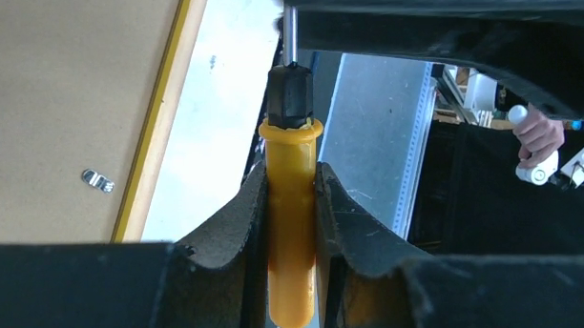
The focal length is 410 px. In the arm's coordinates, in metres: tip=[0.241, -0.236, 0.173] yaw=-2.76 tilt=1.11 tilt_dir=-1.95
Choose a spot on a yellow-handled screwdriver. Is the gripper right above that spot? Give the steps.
Yellow-handled screwdriver: at (292, 215)
Spot straight below the gripper: (77, 127)
Offset right in the image ≈ -0.021 m, after correcting for the viewing angle (in raw pixels, the point is right of the landing spot)
Offset up in the image ≈ -0.006 m
Image right, in the arm's axes = (cos(yaw), sin(yaw)) = (cos(-2.76), sin(-2.76)) = (-0.928, -0.372)
Image up, in the arm's axes = (-sin(yaw), cos(yaw)) = (0.372, -0.928)
Move = offset right × image right + offset up × image up = -0.021 × (-0.928, -0.372) + (-0.006) × (0.372, -0.928) = (0.017, 0.013) m
Target = tip + move = (0.241, -0.236) + (0.017, 0.013) = (0.258, -0.223) m
Length of the move = √(0.017² + 0.013²) = 0.021 m
Lined up (within 0.02 m)? 0.021 ≥ 0.02, so no
